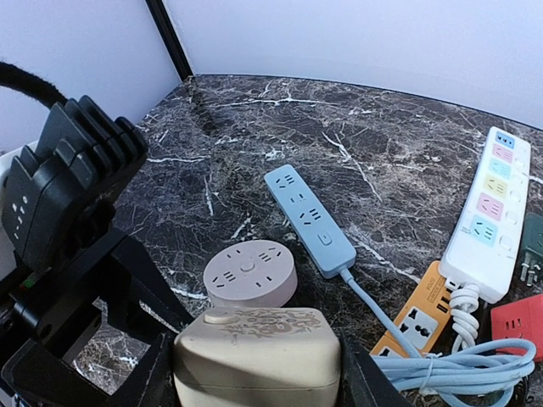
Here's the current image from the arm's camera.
the light blue power strip at (333, 252) breadth	0.046 meters
distance from camera to the cream cube socket at (240, 356)	0.079 meters
the light blue power strip at (333, 252) camera depth	0.316 meters
